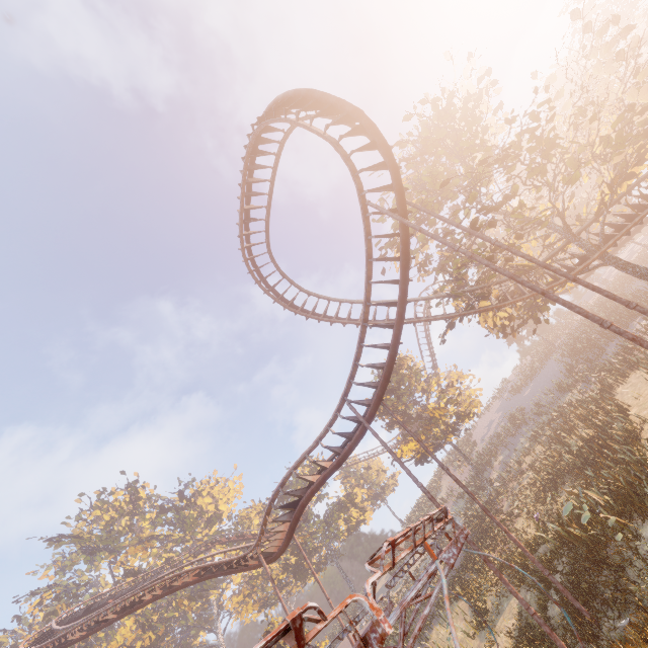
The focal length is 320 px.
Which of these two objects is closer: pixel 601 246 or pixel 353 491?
pixel 601 246

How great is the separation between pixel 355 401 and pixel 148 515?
61036mm

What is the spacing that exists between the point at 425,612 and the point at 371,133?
1313 centimetres

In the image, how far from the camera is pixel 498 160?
13617 millimetres

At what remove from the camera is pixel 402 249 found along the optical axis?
1209cm

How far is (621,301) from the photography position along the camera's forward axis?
8422 mm

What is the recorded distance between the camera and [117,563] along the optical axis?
155 feet

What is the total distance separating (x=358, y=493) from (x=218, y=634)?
27515 millimetres

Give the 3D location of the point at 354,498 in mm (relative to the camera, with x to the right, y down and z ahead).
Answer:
(4450, 25167, 46688)

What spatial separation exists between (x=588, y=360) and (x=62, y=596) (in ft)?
248

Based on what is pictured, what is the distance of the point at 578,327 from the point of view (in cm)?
4953

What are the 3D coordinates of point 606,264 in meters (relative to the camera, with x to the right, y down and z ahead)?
(15.04, -3.15, 17.22)

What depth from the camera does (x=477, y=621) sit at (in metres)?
17.4

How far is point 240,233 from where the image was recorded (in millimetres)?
20812

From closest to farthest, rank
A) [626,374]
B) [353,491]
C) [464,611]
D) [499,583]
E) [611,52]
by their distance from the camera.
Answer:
[611,52] → [499,583] → [464,611] → [626,374] → [353,491]

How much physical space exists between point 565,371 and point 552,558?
32489 millimetres

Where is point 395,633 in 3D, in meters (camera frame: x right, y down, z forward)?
(5.37, 23.29, 24.39)

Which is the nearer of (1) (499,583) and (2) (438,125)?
(1) (499,583)

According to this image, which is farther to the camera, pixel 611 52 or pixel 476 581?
pixel 476 581

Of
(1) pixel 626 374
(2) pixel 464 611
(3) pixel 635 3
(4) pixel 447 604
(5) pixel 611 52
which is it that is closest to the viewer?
(4) pixel 447 604

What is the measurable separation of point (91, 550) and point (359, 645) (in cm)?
7012

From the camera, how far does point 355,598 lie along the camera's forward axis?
204 centimetres

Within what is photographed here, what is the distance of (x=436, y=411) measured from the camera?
29.5m
